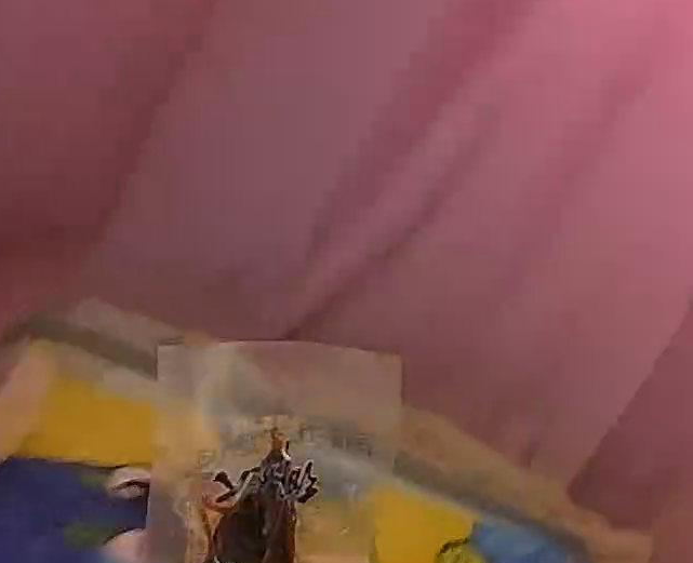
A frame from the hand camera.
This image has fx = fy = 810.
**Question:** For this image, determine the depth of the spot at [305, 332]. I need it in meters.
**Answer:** 0.569 m

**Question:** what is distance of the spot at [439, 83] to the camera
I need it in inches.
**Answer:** 19.9 in

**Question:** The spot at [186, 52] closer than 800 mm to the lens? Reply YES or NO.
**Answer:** YES

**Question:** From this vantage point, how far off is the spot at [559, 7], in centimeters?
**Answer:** 46.9 cm

